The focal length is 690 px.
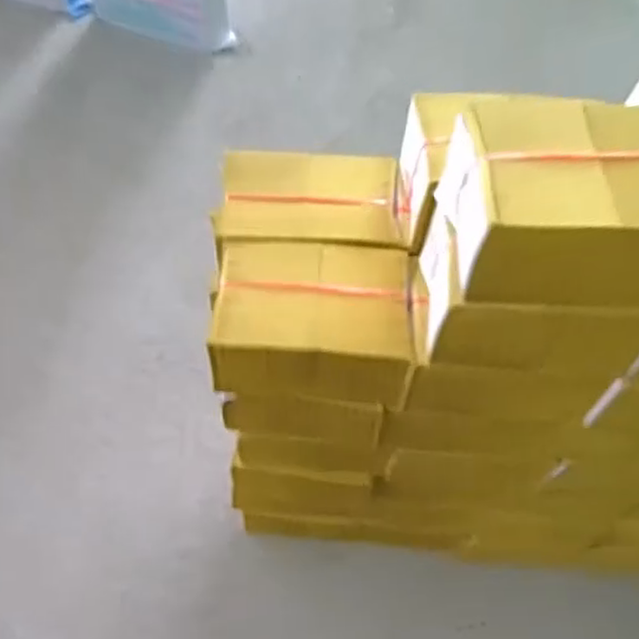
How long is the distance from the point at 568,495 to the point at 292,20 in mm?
1729

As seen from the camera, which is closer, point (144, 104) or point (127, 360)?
point (127, 360)

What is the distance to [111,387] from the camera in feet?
5.001

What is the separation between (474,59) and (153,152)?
0.938m

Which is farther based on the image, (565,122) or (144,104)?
(144,104)

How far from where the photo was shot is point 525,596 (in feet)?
4.118

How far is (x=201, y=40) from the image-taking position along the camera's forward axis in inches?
81.87

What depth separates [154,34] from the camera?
2.119 m

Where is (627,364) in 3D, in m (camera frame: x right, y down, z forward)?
(0.340, 0.051, 0.768)

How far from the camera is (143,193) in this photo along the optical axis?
1.799 metres

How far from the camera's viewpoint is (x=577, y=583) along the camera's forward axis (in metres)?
1.219

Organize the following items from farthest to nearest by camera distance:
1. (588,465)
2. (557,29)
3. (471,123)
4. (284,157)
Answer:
(557,29) > (588,465) > (284,157) > (471,123)

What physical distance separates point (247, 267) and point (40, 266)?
1.052m

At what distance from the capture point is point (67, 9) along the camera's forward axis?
2.160m

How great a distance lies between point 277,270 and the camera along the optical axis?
2.782ft

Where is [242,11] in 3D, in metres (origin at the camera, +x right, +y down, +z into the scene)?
(-0.242, -0.955, 2.254)

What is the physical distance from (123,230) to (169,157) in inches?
9.34

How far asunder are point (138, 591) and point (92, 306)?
693mm

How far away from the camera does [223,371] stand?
83.0 cm

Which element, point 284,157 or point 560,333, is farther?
point 284,157

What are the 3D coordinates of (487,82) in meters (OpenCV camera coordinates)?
(0.459, -0.640, 1.959)

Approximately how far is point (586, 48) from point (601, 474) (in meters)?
1.307

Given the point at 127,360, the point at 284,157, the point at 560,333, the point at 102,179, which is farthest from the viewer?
the point at 102,179
